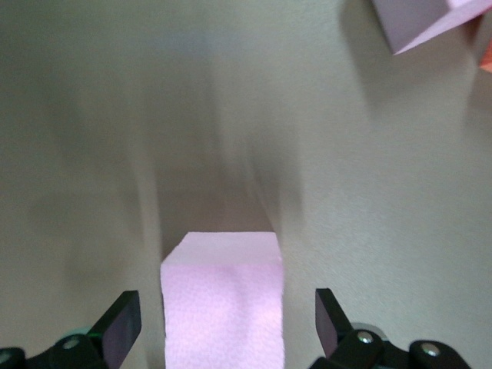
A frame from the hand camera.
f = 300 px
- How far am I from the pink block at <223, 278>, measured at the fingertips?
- 2.9 centimetres in a straight line.
